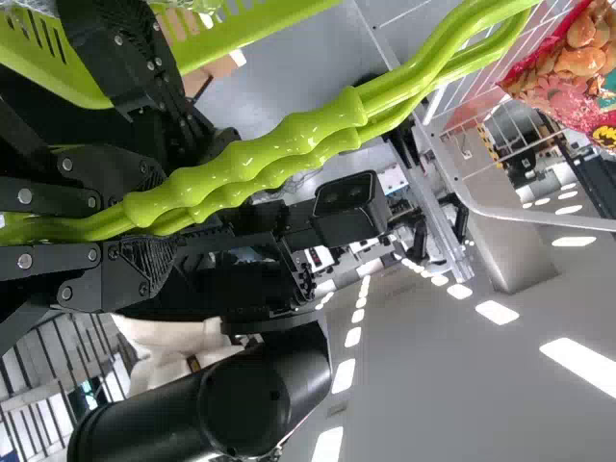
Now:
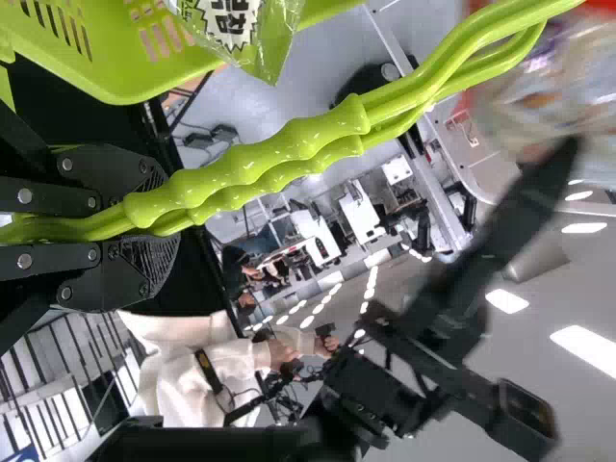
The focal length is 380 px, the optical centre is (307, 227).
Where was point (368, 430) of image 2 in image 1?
moved
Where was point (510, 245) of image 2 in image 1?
moved
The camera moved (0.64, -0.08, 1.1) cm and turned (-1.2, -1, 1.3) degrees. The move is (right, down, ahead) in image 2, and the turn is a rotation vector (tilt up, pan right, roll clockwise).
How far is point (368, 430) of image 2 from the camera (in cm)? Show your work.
Same point in image 1: it moved, so can't triangulate
Estimated depth ≈ 32.6 cm
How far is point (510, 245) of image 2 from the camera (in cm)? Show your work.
Same point in image 1: it moved, so can't triangulate
Estimated depth ≈ 25.2 cm
